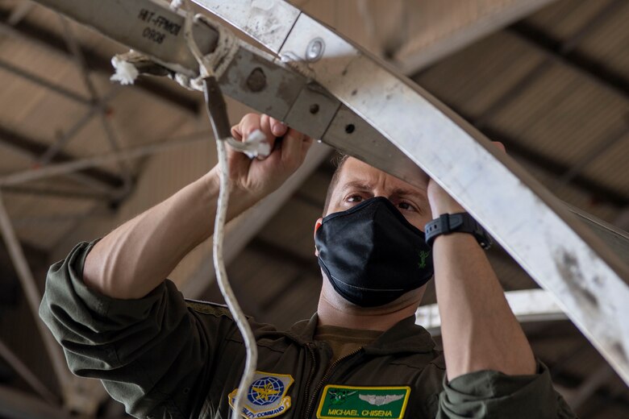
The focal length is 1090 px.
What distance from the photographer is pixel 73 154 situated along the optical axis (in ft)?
45.2

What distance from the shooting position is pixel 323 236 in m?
3.56

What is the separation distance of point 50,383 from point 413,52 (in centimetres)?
815

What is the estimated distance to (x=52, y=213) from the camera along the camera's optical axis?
14.6 meters

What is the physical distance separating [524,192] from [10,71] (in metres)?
11.0

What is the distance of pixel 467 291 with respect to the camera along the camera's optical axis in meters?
2.68

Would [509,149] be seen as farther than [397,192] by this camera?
Yes

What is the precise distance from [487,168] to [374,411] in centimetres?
105

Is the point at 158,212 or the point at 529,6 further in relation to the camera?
the point at 529,6

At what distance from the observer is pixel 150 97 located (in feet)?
43.1

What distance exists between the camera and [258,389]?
10.7 feet

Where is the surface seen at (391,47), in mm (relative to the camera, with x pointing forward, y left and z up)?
(10312, -728, 1529)

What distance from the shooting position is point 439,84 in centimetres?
1272

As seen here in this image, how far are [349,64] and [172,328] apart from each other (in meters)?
1.18

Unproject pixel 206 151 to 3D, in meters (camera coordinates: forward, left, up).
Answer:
(12.31, 1.22, 0.66)

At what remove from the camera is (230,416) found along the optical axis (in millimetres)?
3230

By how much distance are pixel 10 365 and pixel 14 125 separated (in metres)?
3.92

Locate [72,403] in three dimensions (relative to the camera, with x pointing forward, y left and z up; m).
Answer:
(13.79, 3.06, -2.45)

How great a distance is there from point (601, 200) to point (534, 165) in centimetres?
118

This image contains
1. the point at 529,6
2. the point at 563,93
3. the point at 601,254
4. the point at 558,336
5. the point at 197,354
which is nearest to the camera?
the point at 601,254

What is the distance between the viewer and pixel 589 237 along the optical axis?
2186 millimetres

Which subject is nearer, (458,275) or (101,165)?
(458,275)

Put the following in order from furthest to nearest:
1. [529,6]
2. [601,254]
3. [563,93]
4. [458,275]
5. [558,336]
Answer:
[558,336] → [563,93] → [529,6] → [458,275] → [601,254]
